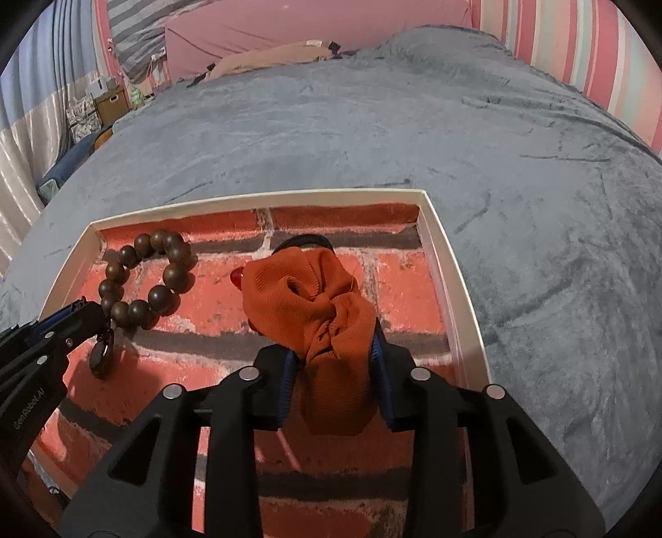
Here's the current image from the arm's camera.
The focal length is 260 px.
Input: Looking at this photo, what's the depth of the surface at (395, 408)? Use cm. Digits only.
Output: 6.6
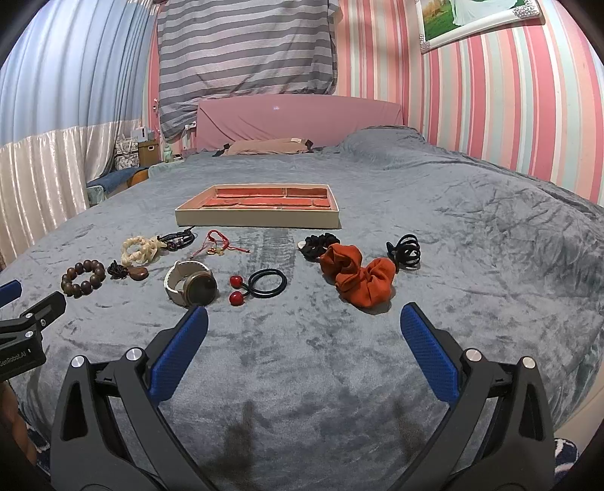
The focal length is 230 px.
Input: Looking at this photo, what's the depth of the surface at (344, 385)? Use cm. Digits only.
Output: 16.0
